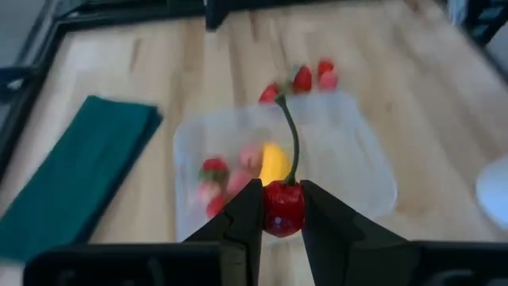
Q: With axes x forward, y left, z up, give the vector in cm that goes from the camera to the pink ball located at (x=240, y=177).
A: (29.5, 1.7, -3.6)
